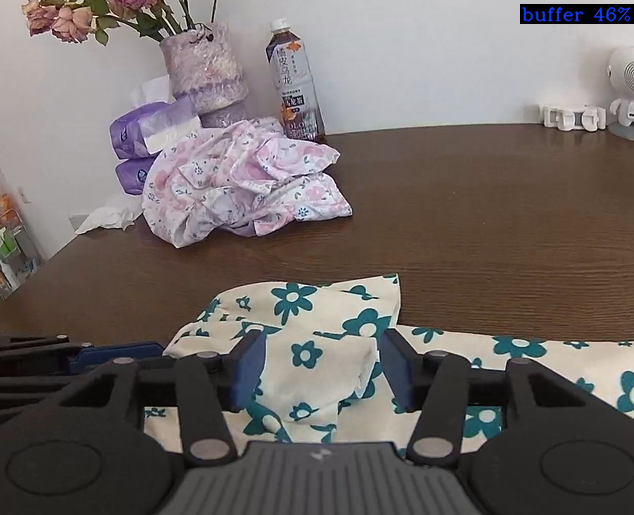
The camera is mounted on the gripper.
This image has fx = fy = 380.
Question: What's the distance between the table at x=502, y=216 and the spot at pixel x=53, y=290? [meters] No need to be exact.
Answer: 0.52

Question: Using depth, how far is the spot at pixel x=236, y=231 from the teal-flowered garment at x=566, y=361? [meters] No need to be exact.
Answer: 0.32

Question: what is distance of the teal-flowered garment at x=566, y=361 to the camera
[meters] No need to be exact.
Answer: 0.16

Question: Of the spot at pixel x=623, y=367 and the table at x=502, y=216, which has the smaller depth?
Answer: spot at pixel x=623, y=367

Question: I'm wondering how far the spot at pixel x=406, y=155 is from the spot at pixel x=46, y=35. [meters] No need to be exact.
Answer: 1.09

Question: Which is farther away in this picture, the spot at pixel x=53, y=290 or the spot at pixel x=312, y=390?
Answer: spot at pixel x=53, y=290

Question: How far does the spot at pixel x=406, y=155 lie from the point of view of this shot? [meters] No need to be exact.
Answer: 0.48

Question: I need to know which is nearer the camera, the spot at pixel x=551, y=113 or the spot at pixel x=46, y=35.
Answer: spot at pixel x=551, y=113

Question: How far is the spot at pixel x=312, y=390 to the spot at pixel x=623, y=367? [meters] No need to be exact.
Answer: 0.16

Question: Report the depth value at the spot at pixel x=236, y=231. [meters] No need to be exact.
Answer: 0.39

